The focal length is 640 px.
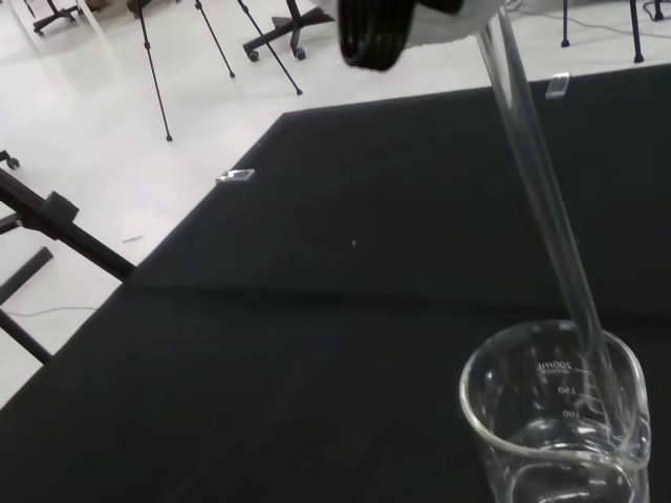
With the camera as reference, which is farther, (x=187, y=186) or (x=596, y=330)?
(x=187, y=186)

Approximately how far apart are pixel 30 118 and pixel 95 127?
83.3 cm

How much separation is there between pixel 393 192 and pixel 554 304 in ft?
0.70

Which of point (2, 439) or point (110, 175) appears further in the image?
point (110, 175)

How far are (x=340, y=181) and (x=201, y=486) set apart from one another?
338 mm

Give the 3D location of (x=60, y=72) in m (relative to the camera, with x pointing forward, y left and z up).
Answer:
(4.770, 2.052, 1.330)

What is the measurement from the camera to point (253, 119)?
2891 millimetres

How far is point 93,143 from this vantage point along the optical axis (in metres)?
3.32

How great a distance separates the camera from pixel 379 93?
269.3 cm

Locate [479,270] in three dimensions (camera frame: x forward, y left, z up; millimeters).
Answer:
(463, -102, -13)

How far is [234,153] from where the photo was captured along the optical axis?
2669 millimetres

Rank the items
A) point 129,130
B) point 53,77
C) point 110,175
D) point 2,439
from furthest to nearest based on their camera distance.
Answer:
point 53,77 > point 129,130 > point 110,175 > point 2,439

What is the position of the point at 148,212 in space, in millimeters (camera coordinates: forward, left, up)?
(2487, 736, 157)

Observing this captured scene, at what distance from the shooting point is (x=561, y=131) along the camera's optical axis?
1.900ft

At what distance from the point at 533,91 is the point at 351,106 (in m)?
0.22

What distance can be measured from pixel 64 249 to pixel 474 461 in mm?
2376

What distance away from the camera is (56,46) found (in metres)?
5.61

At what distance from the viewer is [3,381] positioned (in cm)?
192.3

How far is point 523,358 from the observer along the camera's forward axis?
0.921 ft

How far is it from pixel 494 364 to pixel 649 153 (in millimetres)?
322

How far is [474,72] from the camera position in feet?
8.42

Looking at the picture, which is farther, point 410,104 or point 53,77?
point 53,77

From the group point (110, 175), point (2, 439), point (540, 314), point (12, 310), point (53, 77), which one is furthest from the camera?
point (53, 77)
